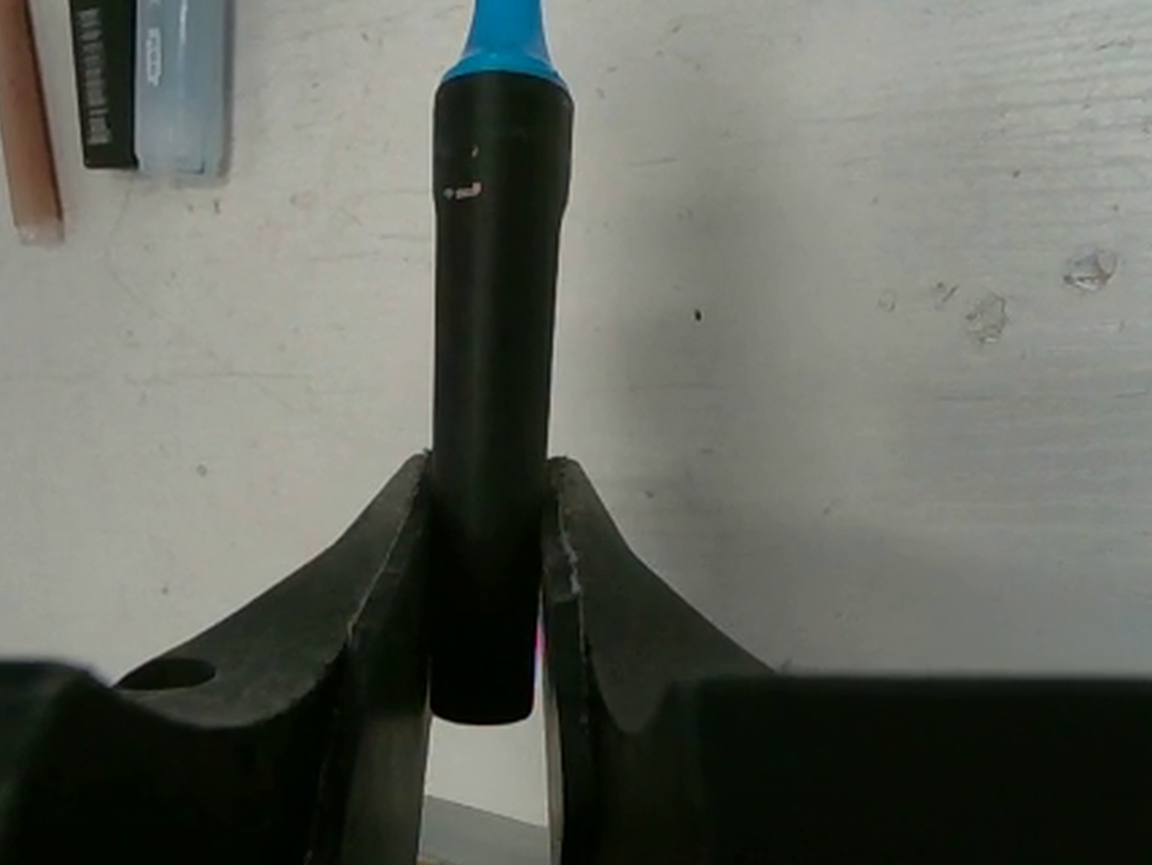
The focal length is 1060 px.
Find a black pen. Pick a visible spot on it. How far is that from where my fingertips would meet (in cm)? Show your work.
Where the fingertips would meet: at (496, 487), depth ≈ 14.9 cm
Black pen: at (495, 302), depth ≈ 11.8 cm
Forward = object depth - fingertip depth = 11.8 - 14.9 = -3.1 cm
Right of the fingertips ≈ 0.1 cm
Down from the fingertips ≈ -2.4 cm
Straight-line distance = √(forward² + right² + down²) = √((-3.1)² + 0.1² + (-2.4)²) = 3.9 cm
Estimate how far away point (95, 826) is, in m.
0.037
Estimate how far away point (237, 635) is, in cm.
8.6
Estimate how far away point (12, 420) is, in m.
0.314
